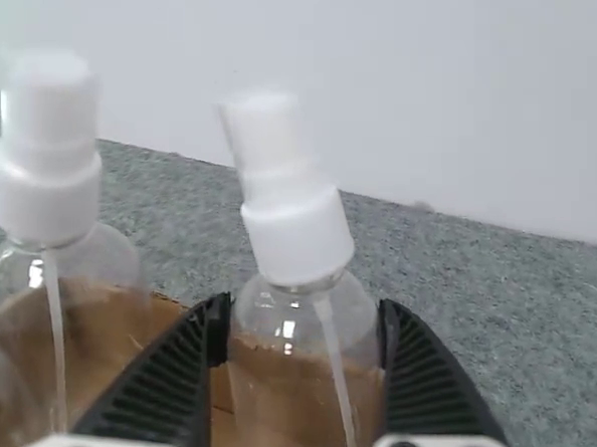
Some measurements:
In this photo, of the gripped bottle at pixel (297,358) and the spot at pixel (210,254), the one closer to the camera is the gripped bottle at pixel (297,358).
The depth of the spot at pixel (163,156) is 358 millimetres.
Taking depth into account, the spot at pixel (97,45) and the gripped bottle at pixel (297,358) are 304 millimetres apart.
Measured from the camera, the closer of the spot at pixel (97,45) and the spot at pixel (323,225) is the spot at pixel (323,225).
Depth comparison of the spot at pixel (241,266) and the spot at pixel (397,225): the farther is the spot at pixel (397,225).
